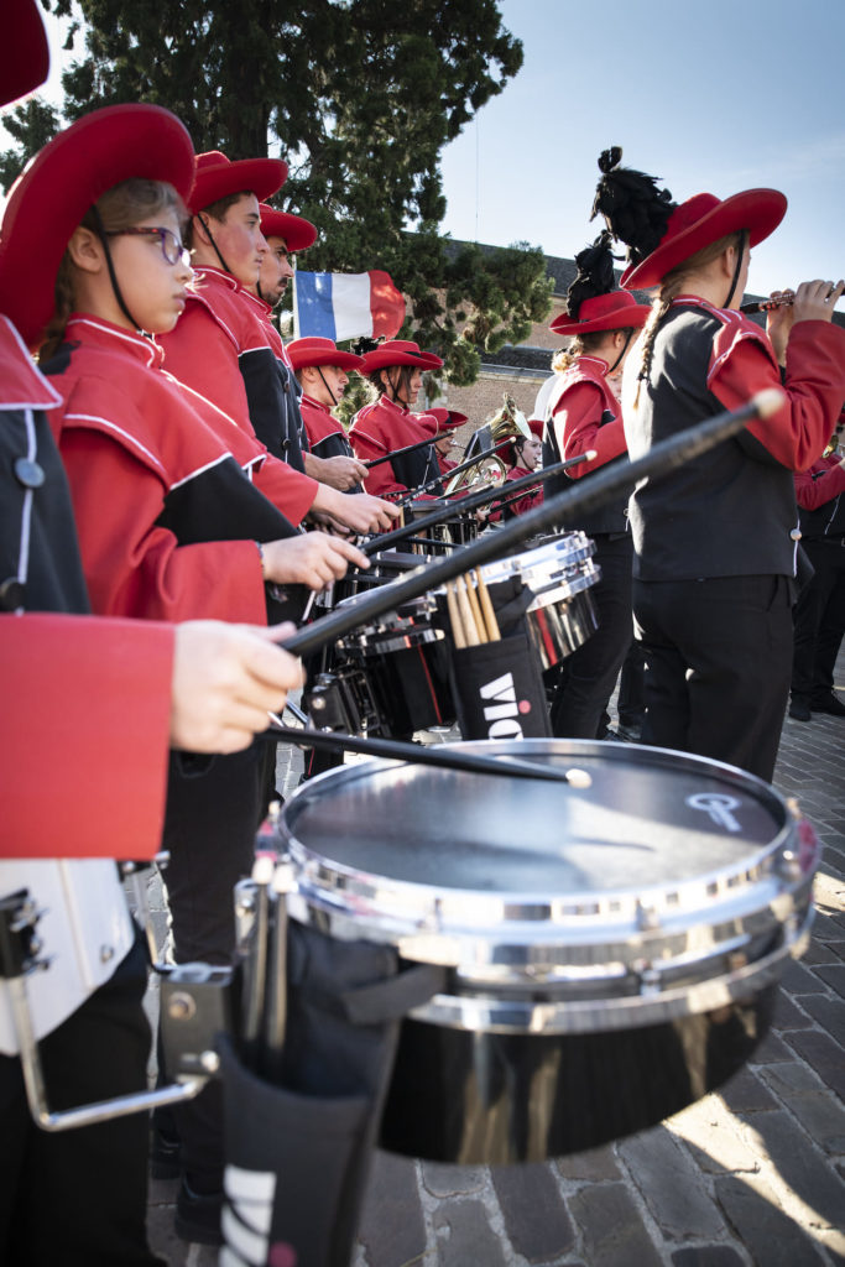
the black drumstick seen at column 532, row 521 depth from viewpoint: 718 millimetres
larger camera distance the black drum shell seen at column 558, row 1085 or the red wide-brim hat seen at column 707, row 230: the red wide-brim hat
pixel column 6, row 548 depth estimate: 808 millimetres
